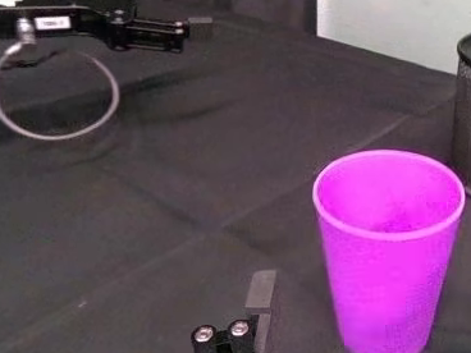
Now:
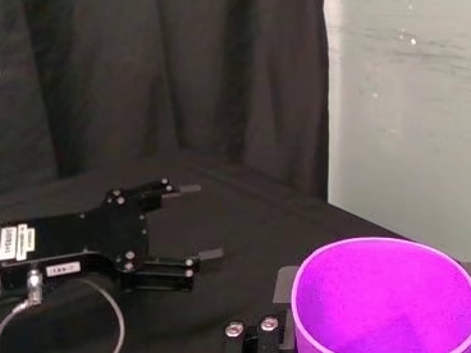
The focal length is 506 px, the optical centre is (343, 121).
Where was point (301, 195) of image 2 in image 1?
[289, 30]
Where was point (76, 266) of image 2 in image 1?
[66, 22]
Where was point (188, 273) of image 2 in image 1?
[178, 31]
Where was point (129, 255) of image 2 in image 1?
[119, 11]
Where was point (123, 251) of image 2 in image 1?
[112, 8]
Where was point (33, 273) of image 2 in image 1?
[23, 21]
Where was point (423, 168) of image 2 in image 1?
[411, 22]
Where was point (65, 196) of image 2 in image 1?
hidden
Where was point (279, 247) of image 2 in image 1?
[268, 63]
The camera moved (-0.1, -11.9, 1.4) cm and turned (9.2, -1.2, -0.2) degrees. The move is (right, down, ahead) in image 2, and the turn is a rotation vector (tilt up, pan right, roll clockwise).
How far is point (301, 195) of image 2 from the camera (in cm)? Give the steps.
In image 1: (289, 30)
Lens distortion: small
Without the rotation = (289, 30) rotated by (-9.2, 1.2, 0.2) degrees = (301, 112)
Disparity in y = 112 − 195 = -83 px
Pixels from centre = 112 − 121 = -9 px
Depth = (focal length × move down − pixels from centre × move ahead) / disparity = (506 × (-11.9) − (-9) × 1.4) / (-83) = (-6021.4 − (-12.6)) / (-83) = -6008.8 / (-83) = 72.4 cm
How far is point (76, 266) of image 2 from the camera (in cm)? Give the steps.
In image 1: (66, 22)
Lens distortion: small
Without the rotation = (66, 22) rotated by (-9.2, 1.2, 0.2) degrees = (85, 104)
Disparity in y = 104 − 266 = -162 px
Pixels from centre = 104 − 121 = -17 px
Depth = (focal length × move down − pixels from centre × move ahead) / disparity = (506 × (-11.9) − (-17) × 1.4) / (-162) = (-6021.4 − (-23.8)) / (-162) = -5997.6 / (-162) = 37.0 cm
